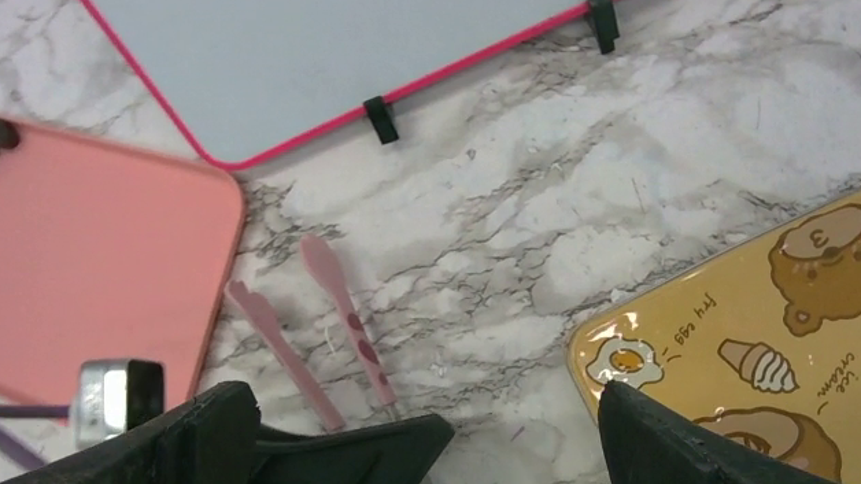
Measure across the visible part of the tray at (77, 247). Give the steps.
True span ≈ 21.9 cm
Edges: (30, 403), (106, 141)
Span in the image = √((106 - 30)² + (403 - 141)²) = 273 px
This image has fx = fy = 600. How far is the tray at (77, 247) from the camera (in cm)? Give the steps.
Depth = focal length · true span / span in the image = 600 · 21.9 / 273 = 48.1 cm
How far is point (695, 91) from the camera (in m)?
0.365
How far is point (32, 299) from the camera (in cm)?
48.2
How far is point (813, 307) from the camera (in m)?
0.280
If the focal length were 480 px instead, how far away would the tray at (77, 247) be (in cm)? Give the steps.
Depth = focal length · true span / span in the image = 480 · 21.9 / 273 = 38.5 cm
